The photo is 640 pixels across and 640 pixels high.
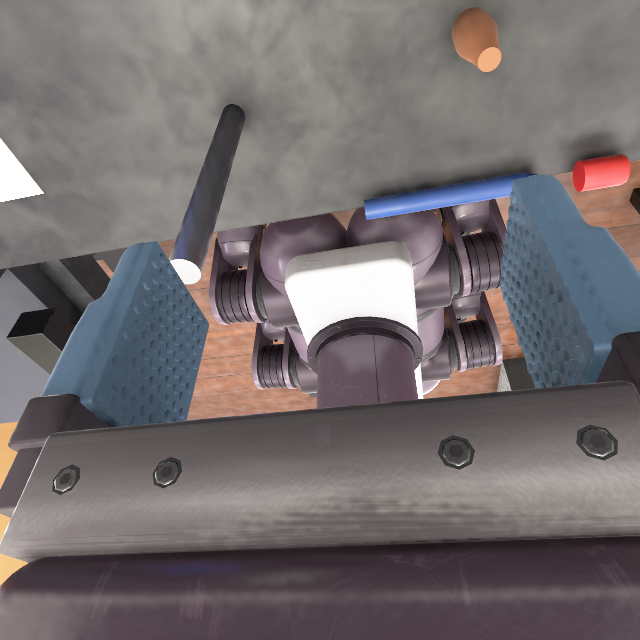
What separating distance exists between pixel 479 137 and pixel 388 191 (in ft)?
0.248

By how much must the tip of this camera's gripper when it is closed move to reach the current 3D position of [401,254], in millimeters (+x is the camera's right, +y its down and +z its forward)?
(108, -74, 481)

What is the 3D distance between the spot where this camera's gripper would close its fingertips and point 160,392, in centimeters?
6.0

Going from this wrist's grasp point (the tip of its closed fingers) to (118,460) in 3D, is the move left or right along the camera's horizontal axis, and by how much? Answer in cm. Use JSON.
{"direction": "left", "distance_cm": 3.7}

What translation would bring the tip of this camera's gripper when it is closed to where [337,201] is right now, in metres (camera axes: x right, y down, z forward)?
(0.010, -0.081, 0.232)

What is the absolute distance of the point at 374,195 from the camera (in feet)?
1.173

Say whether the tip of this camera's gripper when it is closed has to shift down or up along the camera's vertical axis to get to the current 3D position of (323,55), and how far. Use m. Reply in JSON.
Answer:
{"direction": "up", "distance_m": 0.151}

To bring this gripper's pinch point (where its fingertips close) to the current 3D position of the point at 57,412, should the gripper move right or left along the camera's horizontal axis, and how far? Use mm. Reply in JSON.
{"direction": "left", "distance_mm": 57}

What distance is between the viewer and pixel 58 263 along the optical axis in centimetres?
73.3

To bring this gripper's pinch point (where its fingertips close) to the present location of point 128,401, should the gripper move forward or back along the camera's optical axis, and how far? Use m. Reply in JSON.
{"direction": "back", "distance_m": 0.027}

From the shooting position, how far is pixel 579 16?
262mm

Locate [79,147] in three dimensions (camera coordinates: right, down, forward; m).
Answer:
(-0.180, -0.129, 0.331)

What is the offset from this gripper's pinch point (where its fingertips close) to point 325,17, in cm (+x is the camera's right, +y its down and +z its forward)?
(-0.1, -16.5, 13.5)

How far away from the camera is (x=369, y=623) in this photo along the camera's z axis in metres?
0.049

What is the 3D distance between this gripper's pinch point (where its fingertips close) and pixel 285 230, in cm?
56.5

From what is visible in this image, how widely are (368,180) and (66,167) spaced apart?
0.774ft

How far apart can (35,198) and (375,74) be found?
289 millimetres

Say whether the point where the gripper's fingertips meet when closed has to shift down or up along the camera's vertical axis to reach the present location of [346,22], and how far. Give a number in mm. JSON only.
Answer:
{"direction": "up", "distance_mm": 163}

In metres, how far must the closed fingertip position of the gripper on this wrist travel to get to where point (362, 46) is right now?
0.214

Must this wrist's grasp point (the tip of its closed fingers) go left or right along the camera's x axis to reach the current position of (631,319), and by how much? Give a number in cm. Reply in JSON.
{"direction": "right", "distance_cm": 4.8}
